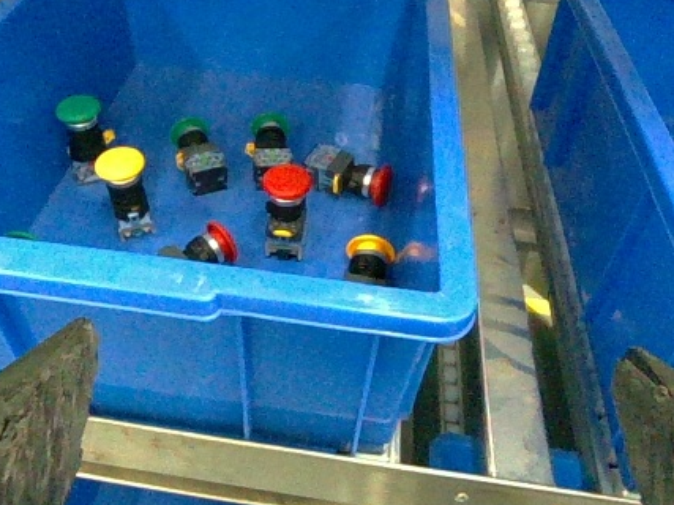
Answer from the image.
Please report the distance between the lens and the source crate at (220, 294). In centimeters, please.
Estimated at 28 centimeters.
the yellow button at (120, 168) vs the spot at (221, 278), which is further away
I think the yellow button at (120, 168).
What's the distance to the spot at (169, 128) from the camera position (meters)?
Estimated at 0.65 meters.
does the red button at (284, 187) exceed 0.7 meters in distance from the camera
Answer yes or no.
no
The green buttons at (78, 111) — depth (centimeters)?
The green buttons at (78, 111) sits about 53 centimeters away.
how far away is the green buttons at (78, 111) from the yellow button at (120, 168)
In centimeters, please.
Around 9 centimeters.
